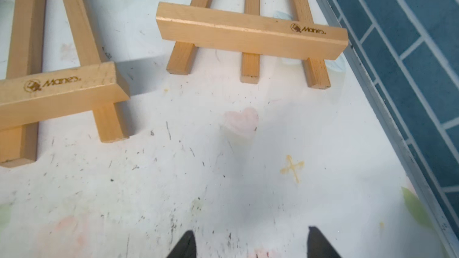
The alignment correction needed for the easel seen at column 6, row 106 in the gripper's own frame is 0.18 metres left and 0.03 metres up.
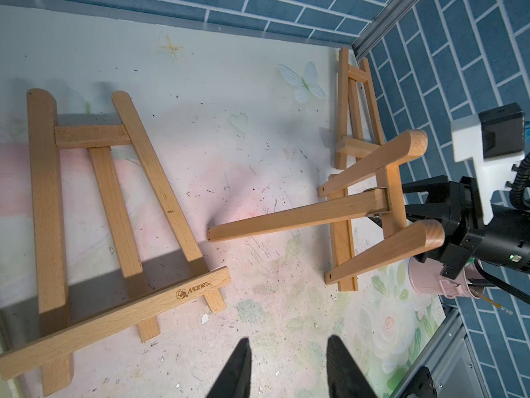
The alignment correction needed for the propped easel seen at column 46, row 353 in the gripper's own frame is 0.21 metres left and 0.10 metres down.
